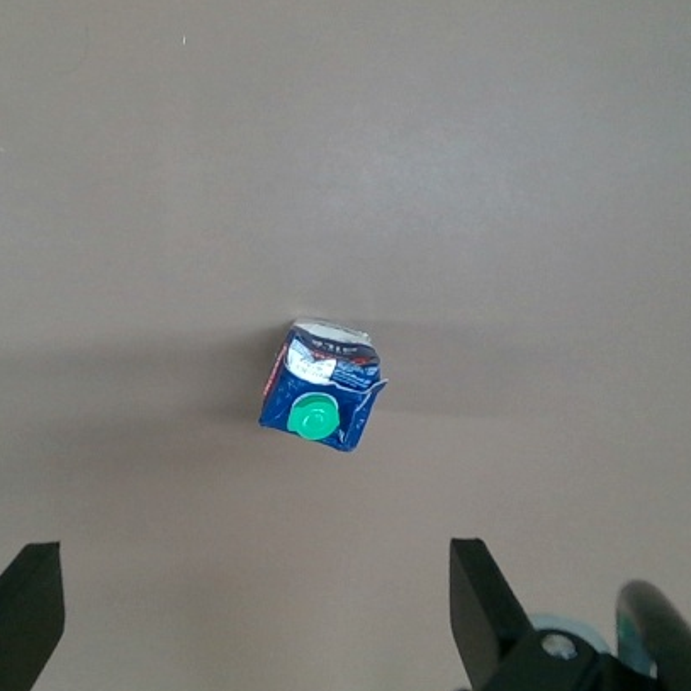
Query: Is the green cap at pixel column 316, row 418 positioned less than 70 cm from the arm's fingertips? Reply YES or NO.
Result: YES
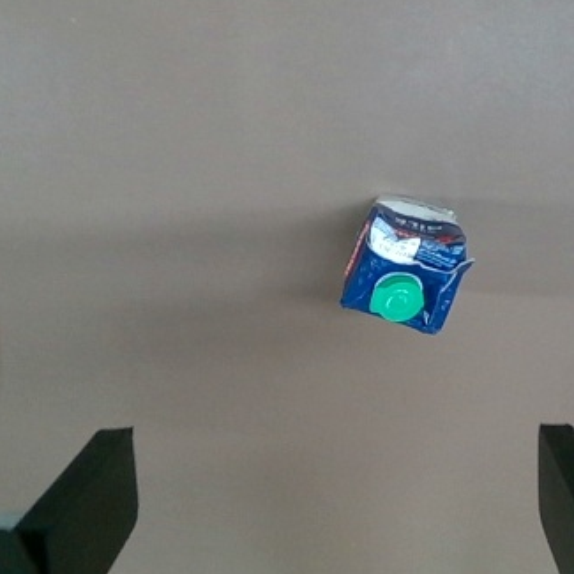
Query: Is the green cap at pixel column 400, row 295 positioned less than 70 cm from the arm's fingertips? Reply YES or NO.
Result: YES
